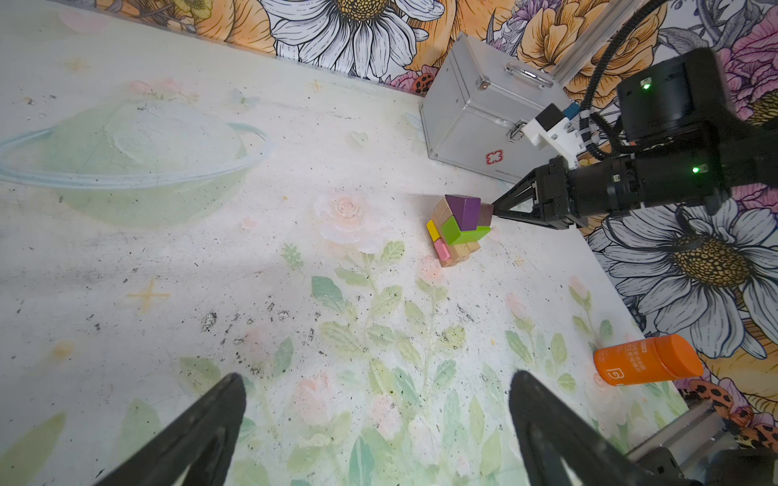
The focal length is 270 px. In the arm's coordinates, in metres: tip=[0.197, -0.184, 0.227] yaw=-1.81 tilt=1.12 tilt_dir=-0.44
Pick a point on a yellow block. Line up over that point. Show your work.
Yellow block: pixel (430, 225)
Going straight down, the gripper lands at: (289, 423)
Gap right in the image ≈ 0.166 m
Gap up in the image ≈ 0.241 m
Image right, in the arm's axes = (cos(yaw), sin(yaw)) = (cos(-1.81), sin(-1.81)) = (-0.237, -0.972)
Image up, in the arm's axes = (-sin(yaw), cos(yaw)) = (0.972, -0.237)
Move = gap right * image right + gap up * image up = 0.166 * (-0.237, -0.972) + 0.241 * (0.972, -0.237) = (0.195, -0.218) m
Goal = tip + move = (0.197, -0.184) + (0.195, -0.218) = (0.392, -0.402) m
Distance to move = sqrt(0.195^2 + (-0.218)^2) = 0.292 m
Lined up before moving (within 0.02 m)? 0.292 >= 0.02, so no
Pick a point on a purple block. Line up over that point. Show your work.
Purple block: pixel (466, 206)
Going straight down, the gripper lands at: (289, 423)
Gap right in the image ≈ 0.173 m
Gap up in the image ≈ 0.222 m
Image right, in the arm's axes = (cos(yaw), sin(yaw)) = (cos(-1.81), sin(-1.81)) = (-0.237, -0.972)
Image up, in the arm's axes = (-sin(yaw), cos(yaw)) = (0.972, -0.237)
Move = gap right * image right + gap up * image up = 0.173 * (-0.237, -0.972) + 0.222 * (0.972, -0.237) = (0.175, -0.221) m
Goal = tip + move = (0.197, -0.184) + (0.175, -0.221) = (0.372, -0.405) m
Distance to move = sqrt(0.175^2 + (-0.221)^2) = 0.282 m
Lined up before moving (within 0.02 m)? 0.282 >= 0.02, so no
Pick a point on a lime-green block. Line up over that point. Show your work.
Lime-green block: pixel (455, 237)
Going straight down, the gripper lands at: (289, 423)
Gap right in the image ≈ 0.176 m
Gap up in the image ≈ 0.199 m
Image right, in the arm's axes = (cos(yaw), sin(yaw)) = (cos(-1.81), sin(-1.81)) = (-0.237, -0.972)
Image up, in the arm's axes = (-sin(yaw), cos(yaw)) = (0.972, -0.237)
Move = gap right * image right + gap up * image up = 0.176 * (-0.237, -0.972) + 0.199 * (0.972, -0.237) = (0.152, -0.218) m
Goal = tip + move = (0.197, -0.184) + (0.152, -0.218) = (0.349, -0.402) m
Distance to move = sqrt(0.152^2 + (-0.218)^2) = 0.266 m
Lined up before moving (within 0.02 m)? 0.266 >= 0.02, so no
